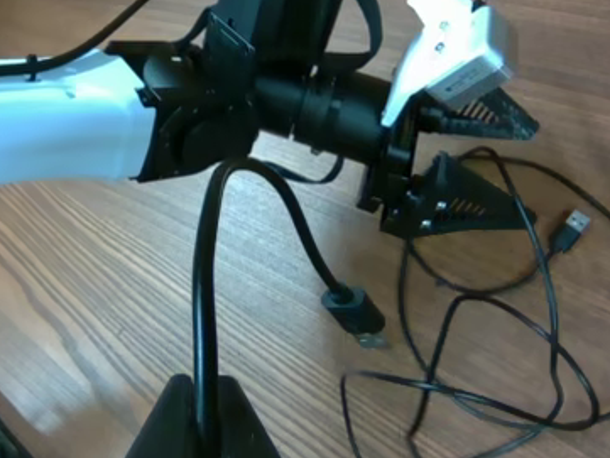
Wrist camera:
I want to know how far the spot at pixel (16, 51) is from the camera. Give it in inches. 27.8 inches
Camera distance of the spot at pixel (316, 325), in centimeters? 45.8 centimeters
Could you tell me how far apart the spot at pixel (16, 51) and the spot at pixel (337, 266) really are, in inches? 22.3 inches
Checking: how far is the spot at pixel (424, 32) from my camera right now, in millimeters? 313 millimeters
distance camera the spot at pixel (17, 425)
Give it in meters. 0.518 meters
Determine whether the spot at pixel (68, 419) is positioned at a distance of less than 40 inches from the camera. yep
